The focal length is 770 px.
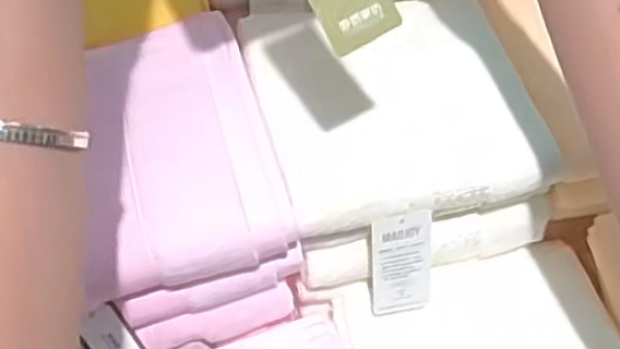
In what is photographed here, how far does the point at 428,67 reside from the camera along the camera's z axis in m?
0.519

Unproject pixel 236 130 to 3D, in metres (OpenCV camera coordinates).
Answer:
(-0.044, -0.027, 0.472)

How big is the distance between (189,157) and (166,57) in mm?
80

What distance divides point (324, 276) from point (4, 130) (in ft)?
1.028

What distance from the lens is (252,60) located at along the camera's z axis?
515 millimetres

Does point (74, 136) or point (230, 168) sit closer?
point (74, 136)

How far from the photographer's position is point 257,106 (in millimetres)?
488

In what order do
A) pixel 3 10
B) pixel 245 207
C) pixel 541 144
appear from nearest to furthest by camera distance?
1. pixel 3 10
2. pixel 245 207
3. pixel 541 144

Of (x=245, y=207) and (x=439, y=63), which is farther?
(x=439, y=63)

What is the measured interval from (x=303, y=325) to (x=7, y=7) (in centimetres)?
30.0

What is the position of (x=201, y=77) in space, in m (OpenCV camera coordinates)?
(-0.068, -0.061, 0.493)

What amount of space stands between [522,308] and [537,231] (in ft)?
0.181

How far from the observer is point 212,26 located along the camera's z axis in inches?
20.10

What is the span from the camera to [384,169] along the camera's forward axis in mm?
478

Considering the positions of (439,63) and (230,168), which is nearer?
(230,168)

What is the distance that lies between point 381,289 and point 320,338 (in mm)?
53

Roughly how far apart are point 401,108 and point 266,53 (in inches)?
3.90

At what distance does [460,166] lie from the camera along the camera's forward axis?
0.485 m

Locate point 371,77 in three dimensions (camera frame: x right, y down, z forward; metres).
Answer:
(0.042, -0.065, 0.511)

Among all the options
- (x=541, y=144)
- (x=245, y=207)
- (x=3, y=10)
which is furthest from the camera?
(x=541, y=144)

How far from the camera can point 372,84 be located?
0.508 m

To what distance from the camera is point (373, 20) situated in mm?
366

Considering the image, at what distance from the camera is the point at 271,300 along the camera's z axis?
19.90 inches
